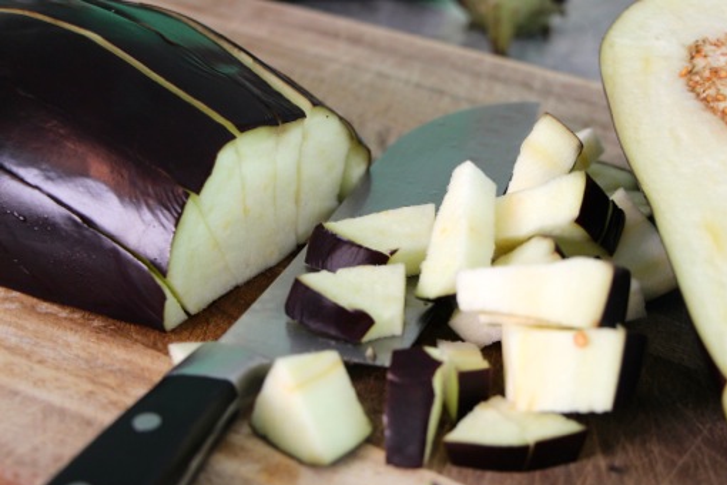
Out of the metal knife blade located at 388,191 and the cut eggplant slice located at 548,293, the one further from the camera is the metal knife blade.
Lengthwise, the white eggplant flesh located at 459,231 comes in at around 2.8 cm.
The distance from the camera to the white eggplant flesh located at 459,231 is 29.6 cm.
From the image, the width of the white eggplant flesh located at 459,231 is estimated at 1.4 cm.
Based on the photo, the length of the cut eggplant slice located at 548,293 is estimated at 3.3 cm.
